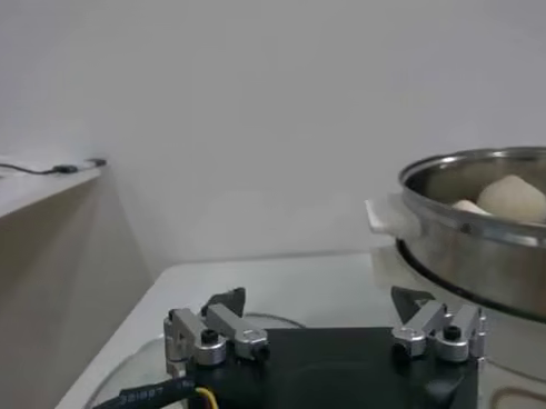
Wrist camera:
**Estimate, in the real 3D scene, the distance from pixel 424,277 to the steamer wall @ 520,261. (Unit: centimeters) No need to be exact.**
As the crow flies, pixel 424,277 to the steamer wall @ 520,261 is 9 cm.

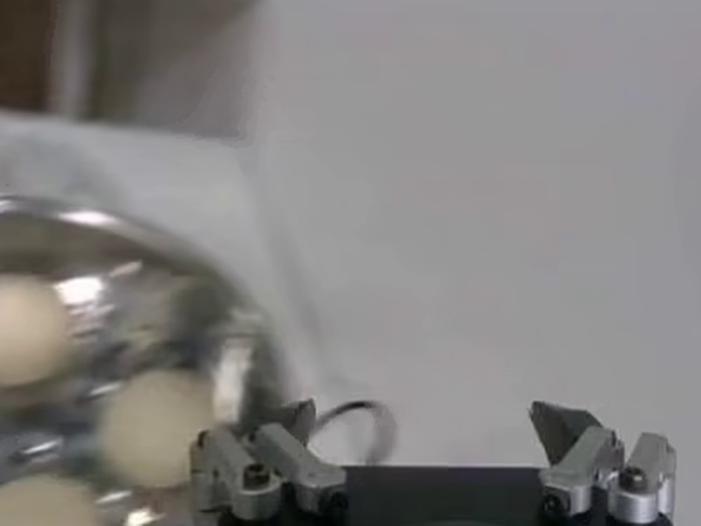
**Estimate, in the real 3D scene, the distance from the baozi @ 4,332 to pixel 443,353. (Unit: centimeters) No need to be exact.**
As the crow flies, the baozi @ 4,332 to pixel 443,353 is 31 cm.

